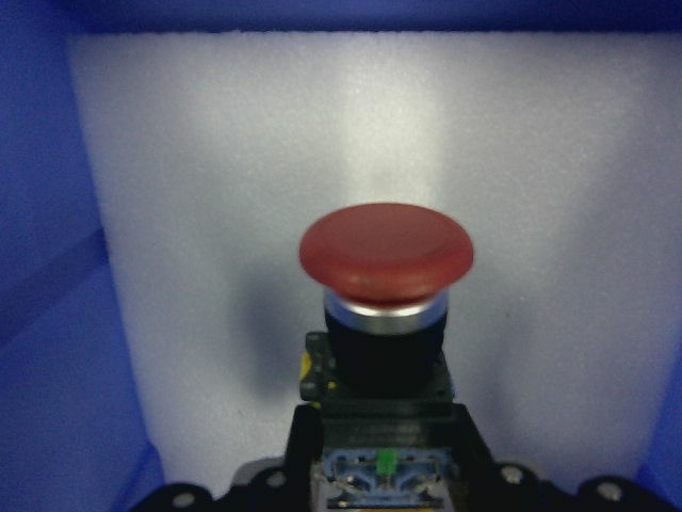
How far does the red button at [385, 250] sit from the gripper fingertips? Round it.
roughly 7 centimetres
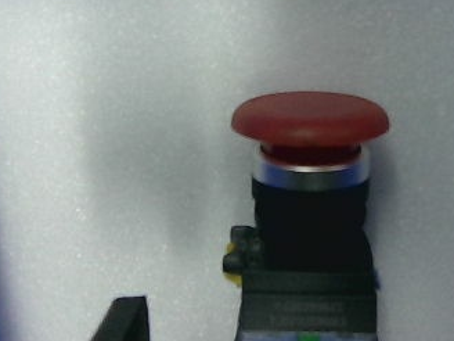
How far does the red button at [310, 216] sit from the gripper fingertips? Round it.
roughly 3 centimetres
